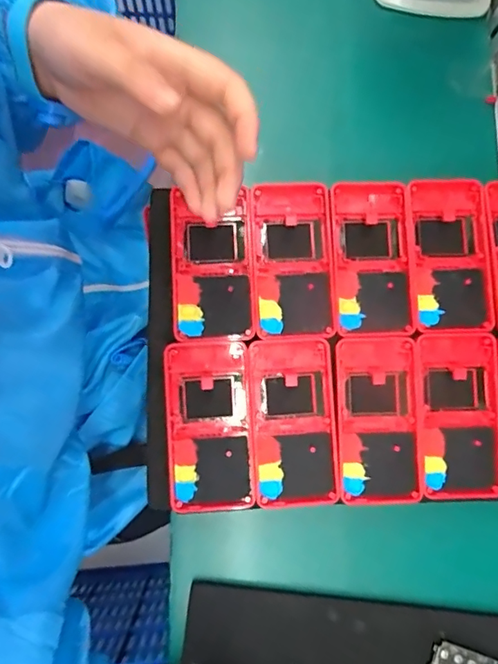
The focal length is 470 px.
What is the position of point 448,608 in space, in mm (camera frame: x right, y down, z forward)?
(157, 218, 369)

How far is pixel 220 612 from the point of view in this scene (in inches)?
14.25

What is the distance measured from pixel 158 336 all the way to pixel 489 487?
0.273 m

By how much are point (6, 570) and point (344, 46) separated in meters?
0.539

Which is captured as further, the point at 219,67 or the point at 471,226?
the point at 471,226

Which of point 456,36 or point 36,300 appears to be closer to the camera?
point 36,300

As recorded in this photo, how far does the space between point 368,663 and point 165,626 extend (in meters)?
0.605

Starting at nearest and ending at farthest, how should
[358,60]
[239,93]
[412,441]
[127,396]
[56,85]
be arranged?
1. [239,93]
2. [56,85]
3. [412,441]
4. [127,396]
5. [358,60]

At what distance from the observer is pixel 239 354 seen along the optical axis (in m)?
0.349

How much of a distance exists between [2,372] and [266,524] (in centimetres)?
22.2

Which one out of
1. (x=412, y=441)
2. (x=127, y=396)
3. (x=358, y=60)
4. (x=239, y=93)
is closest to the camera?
(x=239, y=93)

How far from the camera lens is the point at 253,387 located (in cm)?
35.4

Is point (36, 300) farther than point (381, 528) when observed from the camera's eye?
No

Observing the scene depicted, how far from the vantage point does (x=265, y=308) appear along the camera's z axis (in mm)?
360

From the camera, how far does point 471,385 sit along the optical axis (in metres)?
0.365

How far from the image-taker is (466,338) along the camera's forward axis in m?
0.360

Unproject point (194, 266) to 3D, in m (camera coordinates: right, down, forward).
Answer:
(-0.042, -0.051, 0.362)

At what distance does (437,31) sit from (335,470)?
1.358 ft

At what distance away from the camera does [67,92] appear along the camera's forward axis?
28.3 cm

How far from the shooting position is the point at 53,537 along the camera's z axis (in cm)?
28.5

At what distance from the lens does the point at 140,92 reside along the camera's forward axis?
0.754ft

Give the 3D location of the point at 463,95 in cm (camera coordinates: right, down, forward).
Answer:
(19.7, -21.7, 43.0)

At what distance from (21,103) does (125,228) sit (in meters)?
0.214
